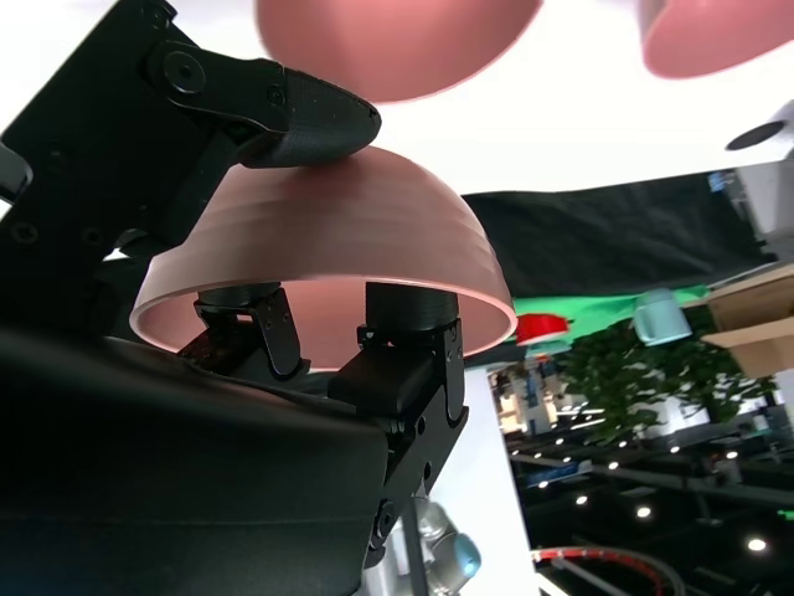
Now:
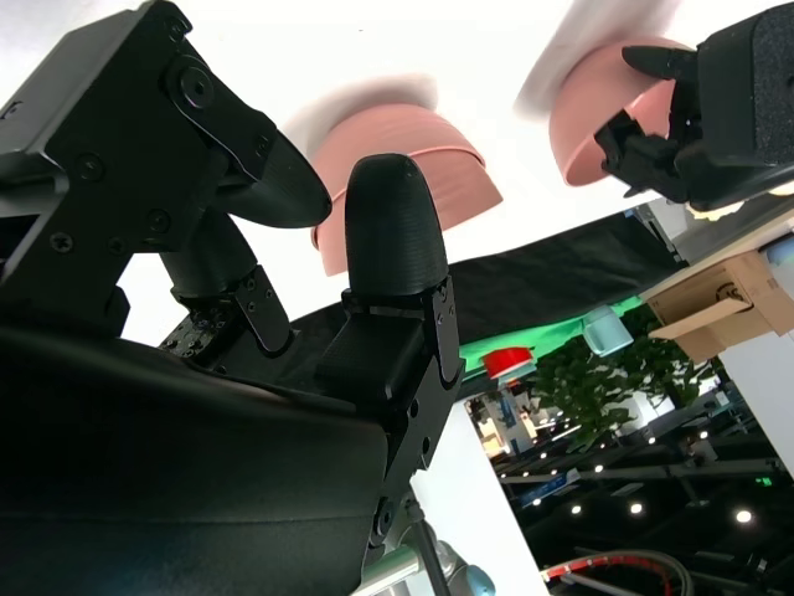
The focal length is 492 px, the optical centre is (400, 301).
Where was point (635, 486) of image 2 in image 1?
[647, 490]
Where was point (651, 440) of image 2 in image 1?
[675, 449]
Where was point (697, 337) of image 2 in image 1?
[758, 349]
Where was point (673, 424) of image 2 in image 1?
[701, 437]
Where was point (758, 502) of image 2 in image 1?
[775, 533]
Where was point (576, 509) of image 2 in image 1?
[581, 500]
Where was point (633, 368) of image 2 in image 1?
[673, 372]
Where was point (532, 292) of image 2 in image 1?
[586, 256]
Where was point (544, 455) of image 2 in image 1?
[560, 441]
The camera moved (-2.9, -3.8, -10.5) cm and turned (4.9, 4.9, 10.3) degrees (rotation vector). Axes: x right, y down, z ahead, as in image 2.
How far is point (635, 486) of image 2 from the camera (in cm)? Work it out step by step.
Same point in image 1: (647, 490)
Lens distortion: small
Without the rotation = (647, 490) rotated by (-4.9, -4.9, -10.3) degrees = (636, 487)
Disparity in x = 636 - 635 = 1 px, too small to triangulate
Estimated depth ≈ 496.4 cm
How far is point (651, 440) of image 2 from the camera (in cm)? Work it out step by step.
Same point in image 1: (675, 449)
Lens distortion: small
Without the rotation = (675, 449) rotated by (-4.9, -4.9, -10.3) degrees = (653, 441)
Disparity in x = 653 - 651 = 2 px, too small to triangulate
Estimated depth ≈ 507.9 cm
